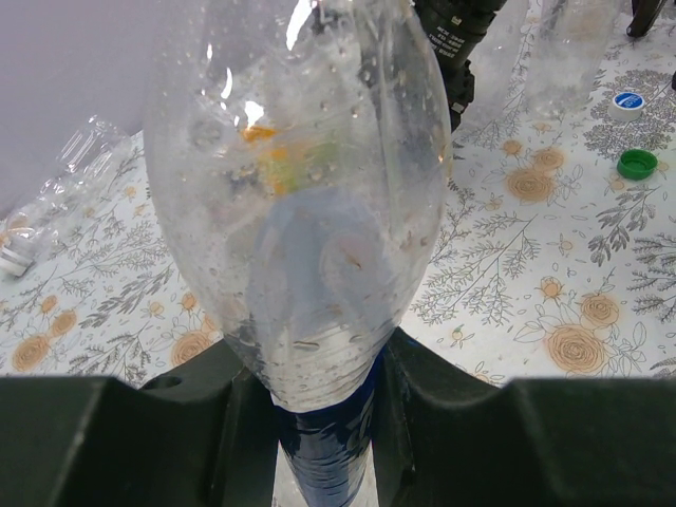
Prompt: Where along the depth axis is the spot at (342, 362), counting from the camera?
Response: 3.0 in

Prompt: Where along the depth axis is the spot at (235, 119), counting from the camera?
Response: 2.4 in

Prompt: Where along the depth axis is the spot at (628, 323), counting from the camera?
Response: 12.6 in

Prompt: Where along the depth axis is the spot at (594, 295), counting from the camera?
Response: 13.3 in

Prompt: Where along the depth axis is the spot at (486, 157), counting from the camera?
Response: 17.4 in

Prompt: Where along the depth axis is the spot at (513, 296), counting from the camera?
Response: 13.8 in

